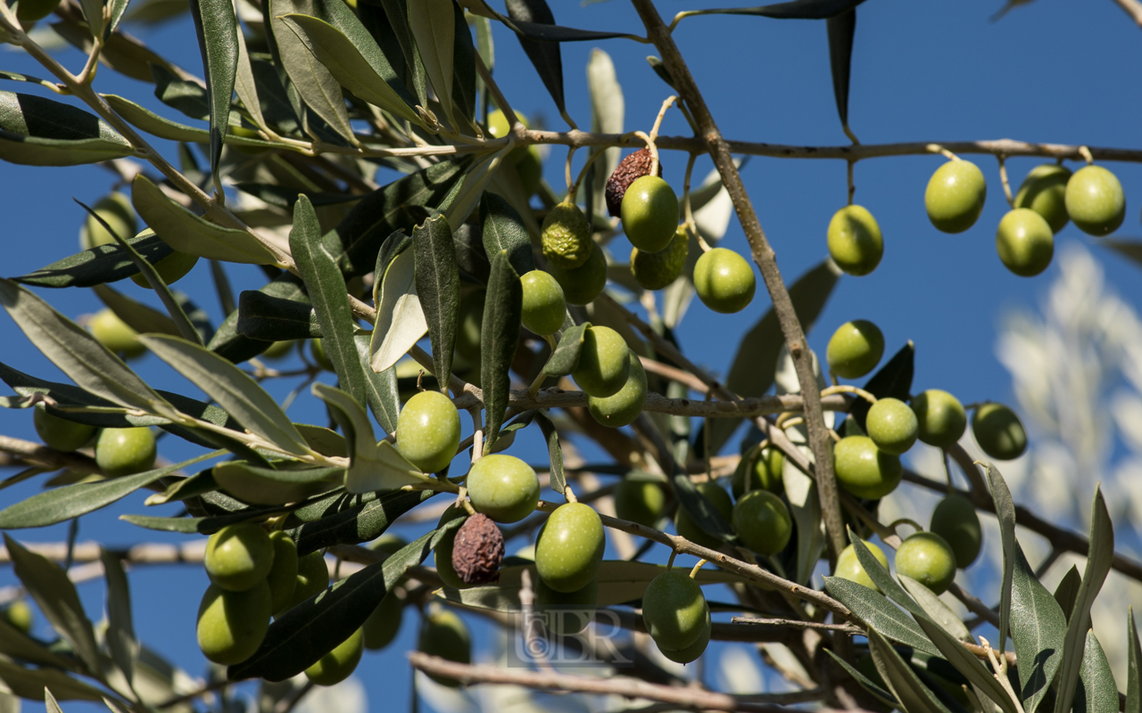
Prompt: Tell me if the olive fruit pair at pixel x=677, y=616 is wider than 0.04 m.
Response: No

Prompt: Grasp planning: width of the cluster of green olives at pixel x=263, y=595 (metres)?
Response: 0.044 m

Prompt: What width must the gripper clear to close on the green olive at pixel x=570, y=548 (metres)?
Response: 0.015 m

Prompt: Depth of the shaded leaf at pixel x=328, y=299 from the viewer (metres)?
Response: 0.330 m

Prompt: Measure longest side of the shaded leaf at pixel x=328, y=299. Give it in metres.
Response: 0.050 m

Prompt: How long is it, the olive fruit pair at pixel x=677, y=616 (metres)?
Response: 0.023 m

